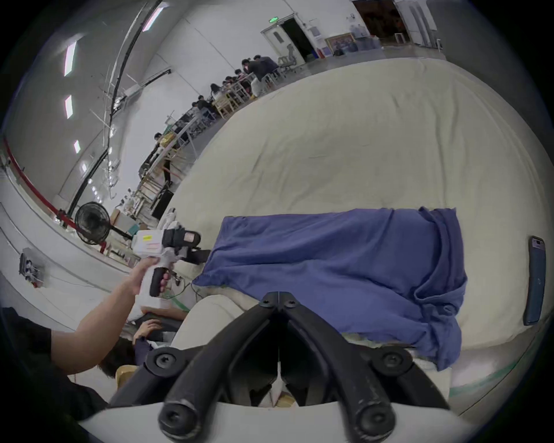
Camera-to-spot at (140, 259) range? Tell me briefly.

Depth: 12.5 inches.

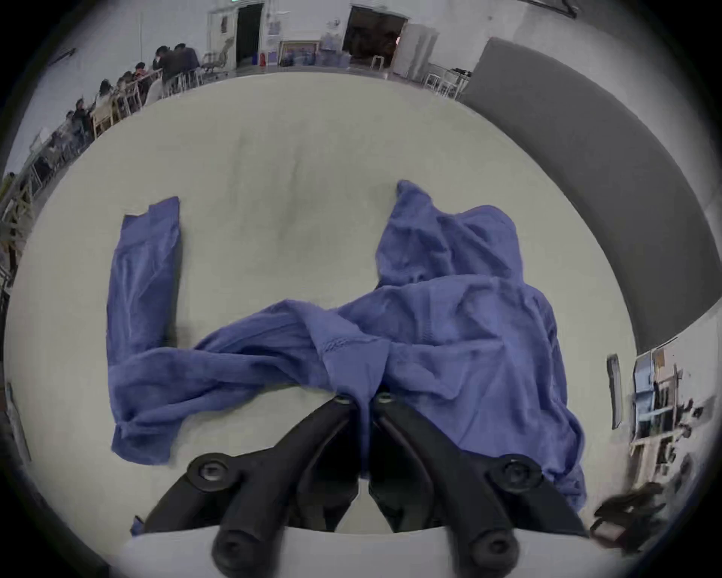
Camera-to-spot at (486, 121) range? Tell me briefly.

Depth: 26.7 inches.

